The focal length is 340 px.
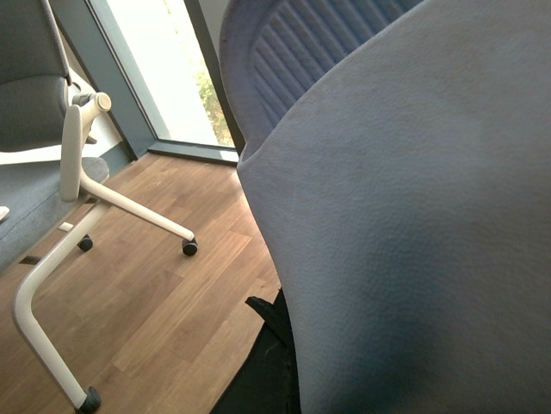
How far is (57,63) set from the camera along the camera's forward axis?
73.8 cm

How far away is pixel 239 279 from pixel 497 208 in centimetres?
88.5

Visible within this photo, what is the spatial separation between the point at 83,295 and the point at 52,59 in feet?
2.159

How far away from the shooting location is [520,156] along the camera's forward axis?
0.246ft

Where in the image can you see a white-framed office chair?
[82,197]

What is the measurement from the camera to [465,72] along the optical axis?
0.281 feet

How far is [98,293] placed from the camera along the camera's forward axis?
3.343 ft

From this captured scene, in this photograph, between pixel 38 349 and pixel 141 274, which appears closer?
pixel 38 349

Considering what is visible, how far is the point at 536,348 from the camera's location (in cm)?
7.6

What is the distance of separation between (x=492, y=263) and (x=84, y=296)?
1157mm

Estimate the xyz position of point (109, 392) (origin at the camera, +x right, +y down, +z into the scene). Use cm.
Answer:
(-37.3, 40.7, 76.7)

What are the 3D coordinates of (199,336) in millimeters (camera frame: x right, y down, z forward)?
(-180, 297, 815)

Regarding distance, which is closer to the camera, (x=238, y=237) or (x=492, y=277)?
(x=492, y=277)

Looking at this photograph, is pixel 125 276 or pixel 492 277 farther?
pixel 125 276

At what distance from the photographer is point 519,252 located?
0.246ft

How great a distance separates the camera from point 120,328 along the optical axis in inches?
35.20

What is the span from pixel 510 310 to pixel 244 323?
2.568ft

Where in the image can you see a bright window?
[169, 78]

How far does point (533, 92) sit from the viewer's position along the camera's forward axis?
0.077 meters
